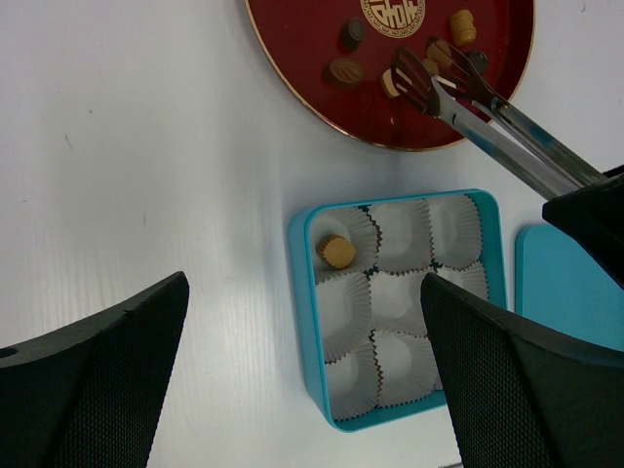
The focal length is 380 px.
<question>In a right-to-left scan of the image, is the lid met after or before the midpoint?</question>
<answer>before</answer>
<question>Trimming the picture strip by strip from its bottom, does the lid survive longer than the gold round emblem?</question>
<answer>no</answer>
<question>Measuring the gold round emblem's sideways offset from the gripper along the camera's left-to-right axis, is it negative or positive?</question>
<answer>positive</answer>
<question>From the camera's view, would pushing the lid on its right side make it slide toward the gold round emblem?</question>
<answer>yes</answer>
